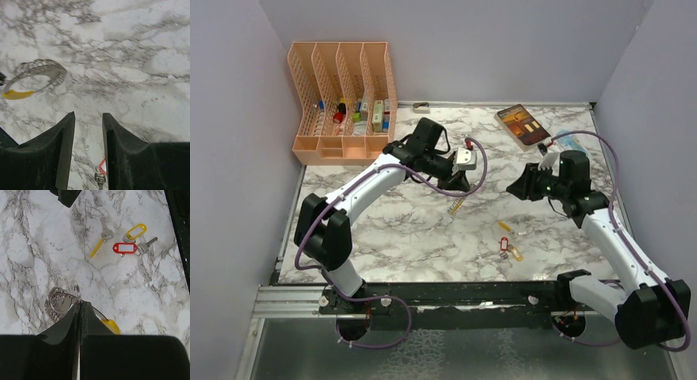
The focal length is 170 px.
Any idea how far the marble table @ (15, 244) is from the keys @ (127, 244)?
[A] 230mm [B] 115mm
A
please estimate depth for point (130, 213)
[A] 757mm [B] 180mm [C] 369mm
C
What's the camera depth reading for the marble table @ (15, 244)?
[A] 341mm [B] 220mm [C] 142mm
A
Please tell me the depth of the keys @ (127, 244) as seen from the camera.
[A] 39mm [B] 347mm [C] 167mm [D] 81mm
B
